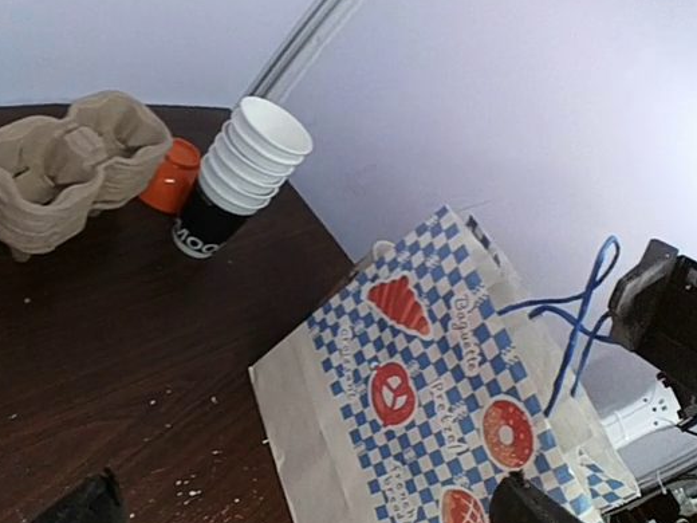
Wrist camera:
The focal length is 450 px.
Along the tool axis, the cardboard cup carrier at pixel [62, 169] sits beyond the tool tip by 31.8 centimetres.
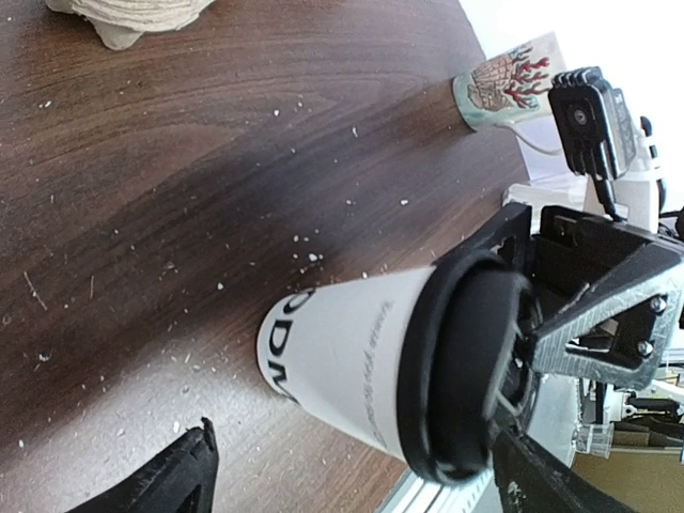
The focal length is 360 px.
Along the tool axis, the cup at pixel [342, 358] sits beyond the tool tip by 4.0 centimetres.
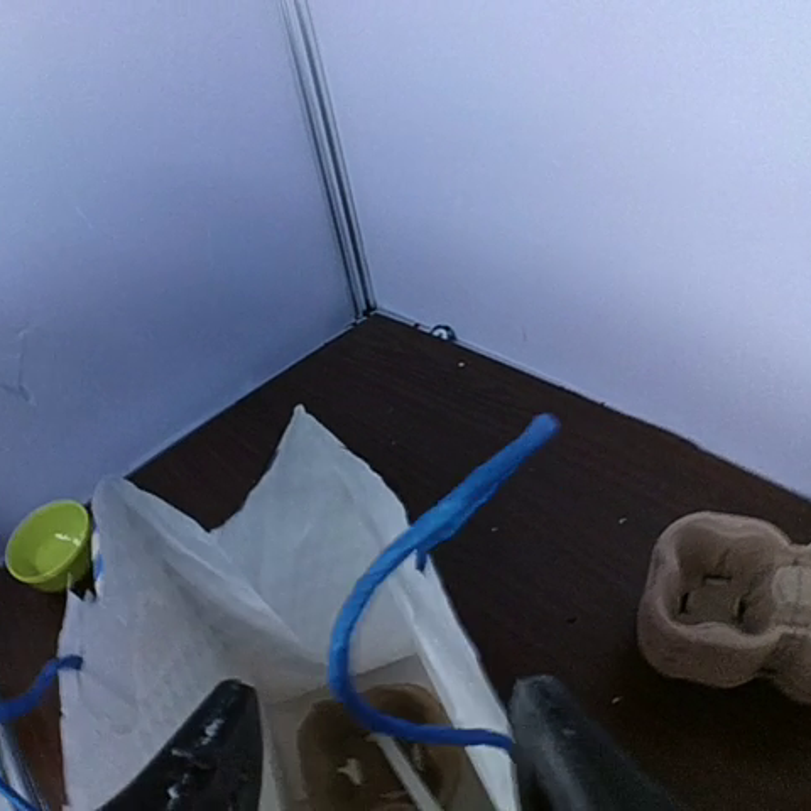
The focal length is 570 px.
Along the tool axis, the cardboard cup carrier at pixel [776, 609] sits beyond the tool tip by 15.5 centimetres.
